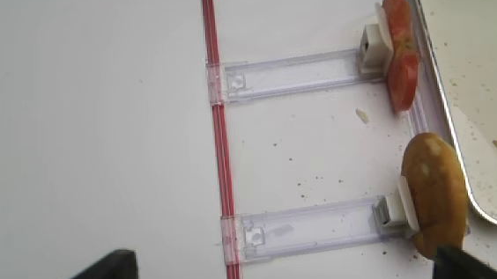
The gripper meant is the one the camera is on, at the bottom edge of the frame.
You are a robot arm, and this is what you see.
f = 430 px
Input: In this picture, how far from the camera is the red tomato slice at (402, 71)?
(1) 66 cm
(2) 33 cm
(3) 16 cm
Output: 2
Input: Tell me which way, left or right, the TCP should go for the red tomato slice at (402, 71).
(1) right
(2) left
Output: 1
